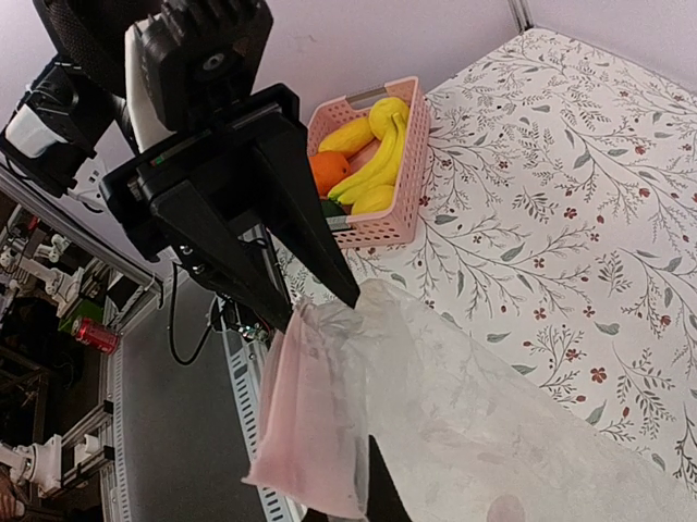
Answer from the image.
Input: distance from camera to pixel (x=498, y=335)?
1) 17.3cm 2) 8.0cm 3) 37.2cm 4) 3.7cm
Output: 3
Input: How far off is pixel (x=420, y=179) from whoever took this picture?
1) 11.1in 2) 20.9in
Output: 2
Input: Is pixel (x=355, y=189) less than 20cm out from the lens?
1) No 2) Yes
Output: 1
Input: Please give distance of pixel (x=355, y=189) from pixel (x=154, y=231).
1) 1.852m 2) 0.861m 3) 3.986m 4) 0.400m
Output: 4
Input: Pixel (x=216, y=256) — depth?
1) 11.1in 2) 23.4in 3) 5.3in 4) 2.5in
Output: 3
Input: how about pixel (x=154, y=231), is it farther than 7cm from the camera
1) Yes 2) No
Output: 1
